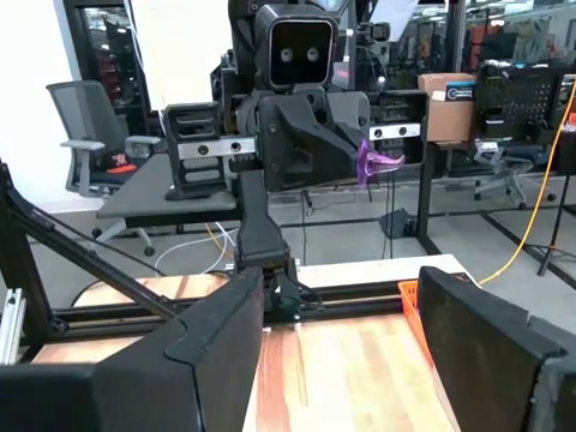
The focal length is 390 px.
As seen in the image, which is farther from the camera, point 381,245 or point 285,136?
point 381,245

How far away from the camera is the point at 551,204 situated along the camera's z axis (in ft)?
9.846

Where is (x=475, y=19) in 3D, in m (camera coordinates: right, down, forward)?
(1.589, -1.660, 3.169)

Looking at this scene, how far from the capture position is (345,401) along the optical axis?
0.502 meters

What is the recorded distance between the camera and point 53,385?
35mm

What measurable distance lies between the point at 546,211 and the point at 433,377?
3.087 meters

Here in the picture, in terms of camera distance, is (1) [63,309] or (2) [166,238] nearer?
(1) [63,309]

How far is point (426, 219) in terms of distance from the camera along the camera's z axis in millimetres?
2713

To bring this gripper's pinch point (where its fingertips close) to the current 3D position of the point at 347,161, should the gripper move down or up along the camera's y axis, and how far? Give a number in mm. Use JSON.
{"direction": "up", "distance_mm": 48}

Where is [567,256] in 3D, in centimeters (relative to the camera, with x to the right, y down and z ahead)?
(181.5, 26.2, 240.6)

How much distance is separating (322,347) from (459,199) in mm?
3152

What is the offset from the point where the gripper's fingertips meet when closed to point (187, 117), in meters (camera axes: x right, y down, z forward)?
(-0.077, -0.079, 0.132)

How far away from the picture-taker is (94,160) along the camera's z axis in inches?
104.02

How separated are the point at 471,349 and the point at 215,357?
1.96 inches

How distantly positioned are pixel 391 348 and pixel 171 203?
27.48 inches

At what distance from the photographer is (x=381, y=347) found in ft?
1.936

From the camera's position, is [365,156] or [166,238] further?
[166,238]

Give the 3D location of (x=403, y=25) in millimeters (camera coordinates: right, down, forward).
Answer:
(878, -1439, 2874)

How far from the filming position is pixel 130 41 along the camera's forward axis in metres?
3.225

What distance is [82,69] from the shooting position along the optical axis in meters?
3.295

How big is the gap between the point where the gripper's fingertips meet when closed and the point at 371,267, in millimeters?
712

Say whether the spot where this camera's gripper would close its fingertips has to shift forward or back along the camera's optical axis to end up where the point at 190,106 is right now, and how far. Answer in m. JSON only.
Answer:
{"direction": "forward", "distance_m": 0.124}

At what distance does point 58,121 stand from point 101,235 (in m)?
0.982

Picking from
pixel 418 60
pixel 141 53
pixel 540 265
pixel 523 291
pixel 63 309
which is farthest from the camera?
pixel 418 60

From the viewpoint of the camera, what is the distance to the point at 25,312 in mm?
621

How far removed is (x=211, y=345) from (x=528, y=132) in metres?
2.504

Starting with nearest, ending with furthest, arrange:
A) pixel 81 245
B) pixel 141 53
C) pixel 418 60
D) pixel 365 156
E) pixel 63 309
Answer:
pixel 365 156, pixel 81 245, pixel 63 309, pixel 141 53, pixel 418 60
